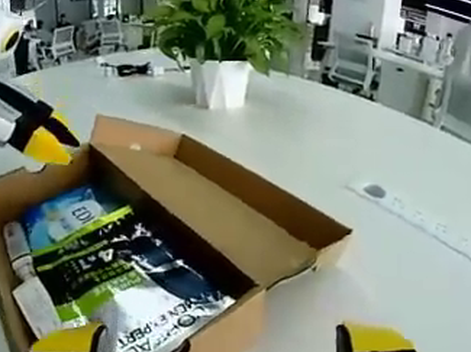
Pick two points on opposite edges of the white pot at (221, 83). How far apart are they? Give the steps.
True size: about 13.4 cm
Edges: (193, 85), (247, 85)
Size in the image = 247 - 193 = 54 px
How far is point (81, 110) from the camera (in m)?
0.743
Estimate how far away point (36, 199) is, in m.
0.340
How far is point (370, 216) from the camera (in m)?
0.406
